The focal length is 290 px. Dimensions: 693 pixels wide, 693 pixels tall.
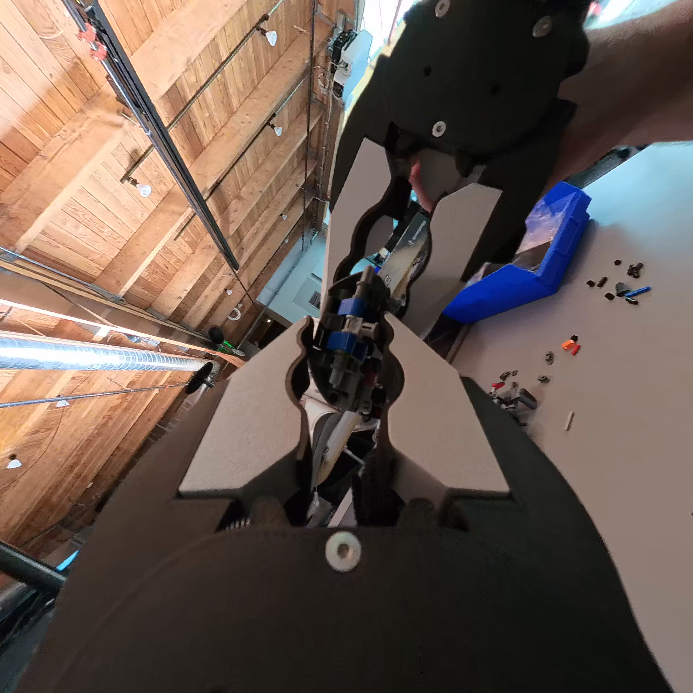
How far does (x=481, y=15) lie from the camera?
113mm

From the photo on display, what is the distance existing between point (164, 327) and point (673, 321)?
4.550m

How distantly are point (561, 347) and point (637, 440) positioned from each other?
18.1 cm

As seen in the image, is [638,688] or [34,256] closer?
[638,688]

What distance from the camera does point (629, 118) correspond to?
5.67 inches

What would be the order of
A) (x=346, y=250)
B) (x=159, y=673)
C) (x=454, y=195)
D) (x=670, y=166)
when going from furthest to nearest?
(x=670, y=166), (x=346, y=250), (x=454, y=195), (x=159, y=673)

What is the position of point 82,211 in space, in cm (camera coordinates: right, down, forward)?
(-237.3, -121.2, 265.4)

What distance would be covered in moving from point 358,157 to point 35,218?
3.040 metres

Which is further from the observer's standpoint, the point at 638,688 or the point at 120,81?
the point at 120,81

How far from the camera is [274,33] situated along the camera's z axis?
10.230 ft

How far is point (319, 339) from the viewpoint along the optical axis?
5.28 inches

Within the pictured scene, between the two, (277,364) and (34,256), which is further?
(34,256)

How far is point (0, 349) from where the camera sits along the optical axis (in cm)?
181.7

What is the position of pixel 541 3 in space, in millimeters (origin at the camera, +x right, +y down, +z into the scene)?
(69, -121, 105)

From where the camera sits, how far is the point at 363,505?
353 mm

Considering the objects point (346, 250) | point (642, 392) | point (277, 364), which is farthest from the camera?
point (642, 392)

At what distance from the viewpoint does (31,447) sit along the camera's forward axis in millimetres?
3825

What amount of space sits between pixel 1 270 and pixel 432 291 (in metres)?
2.799

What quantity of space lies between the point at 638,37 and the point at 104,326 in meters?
2.722

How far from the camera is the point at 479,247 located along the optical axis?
0.134 meters

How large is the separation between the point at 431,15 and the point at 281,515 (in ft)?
0.608

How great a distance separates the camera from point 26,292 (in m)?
1.706

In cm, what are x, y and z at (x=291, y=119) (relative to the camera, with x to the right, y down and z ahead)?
(-90.4, -380.3, 495.3)
